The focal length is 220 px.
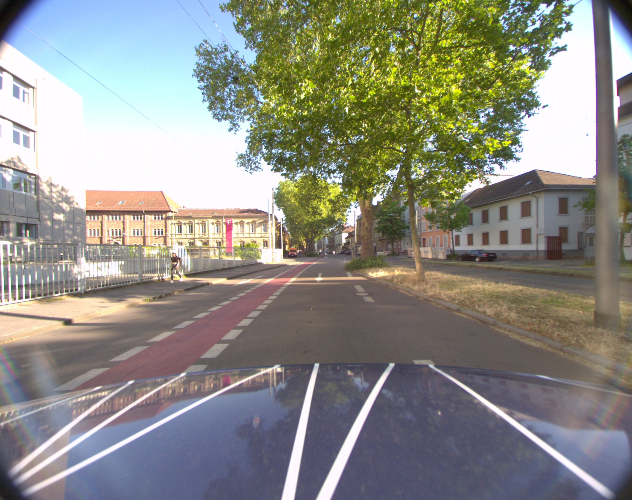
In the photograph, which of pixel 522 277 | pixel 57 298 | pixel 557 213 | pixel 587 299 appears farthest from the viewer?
pixel 557 213

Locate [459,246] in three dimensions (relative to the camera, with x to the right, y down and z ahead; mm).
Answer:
(24053, -1032, 37682)

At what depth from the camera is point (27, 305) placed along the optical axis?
6.77 metres

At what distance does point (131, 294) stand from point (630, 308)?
15703mm

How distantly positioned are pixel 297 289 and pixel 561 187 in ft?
105

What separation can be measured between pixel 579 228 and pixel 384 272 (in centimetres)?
2879

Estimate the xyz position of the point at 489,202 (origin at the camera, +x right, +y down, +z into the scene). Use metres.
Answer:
(23.72, -6.93, 30.48)

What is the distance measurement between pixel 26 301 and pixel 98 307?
2.27 meters

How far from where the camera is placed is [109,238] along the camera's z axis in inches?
1994

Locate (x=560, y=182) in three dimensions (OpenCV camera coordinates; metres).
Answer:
(28.24, -8.06, 25.78)

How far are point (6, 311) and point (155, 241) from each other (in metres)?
53.9

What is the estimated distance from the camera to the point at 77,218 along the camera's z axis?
27.8 m

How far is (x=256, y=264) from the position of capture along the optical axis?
1016 inches

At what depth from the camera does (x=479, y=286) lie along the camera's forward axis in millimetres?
7982

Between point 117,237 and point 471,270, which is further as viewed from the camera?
point 117,237

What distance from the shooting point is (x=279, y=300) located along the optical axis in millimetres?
7716

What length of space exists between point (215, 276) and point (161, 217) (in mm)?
47668

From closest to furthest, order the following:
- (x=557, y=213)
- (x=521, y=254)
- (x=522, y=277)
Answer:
(x=522, y=277) < (x=557, y=213) < (x=521, y=254)

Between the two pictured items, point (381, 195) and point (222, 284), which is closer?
point (381, 195)

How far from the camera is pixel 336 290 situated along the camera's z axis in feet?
30.1

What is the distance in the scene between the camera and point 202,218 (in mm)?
52400

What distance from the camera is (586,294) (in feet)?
26.3

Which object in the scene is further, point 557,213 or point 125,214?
point 125,214
